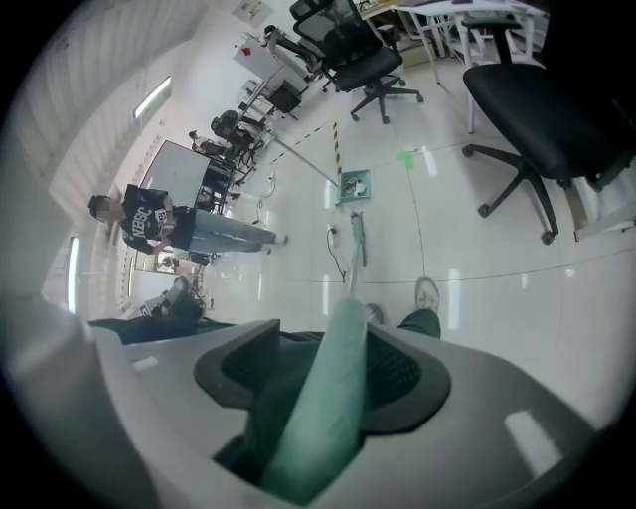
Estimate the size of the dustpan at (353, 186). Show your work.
Physical size ≈ 23.2 cm
Opposite edges: (339, 187), (370, 185)
Apparent size = √((370 − 339)² + (187 − 185)²) = 31 px
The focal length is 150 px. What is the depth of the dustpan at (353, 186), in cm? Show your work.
Depth = focal length × physical size / apparent size = 150 × 23.2 / 31 = 112.3 cm
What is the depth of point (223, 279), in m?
2.790
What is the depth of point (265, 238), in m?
1.572
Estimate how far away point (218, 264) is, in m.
3.231
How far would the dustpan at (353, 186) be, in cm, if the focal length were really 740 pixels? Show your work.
Depth = focal length × physical size / apparent size = 740 × 23.2 / 31 = 553.8 cm
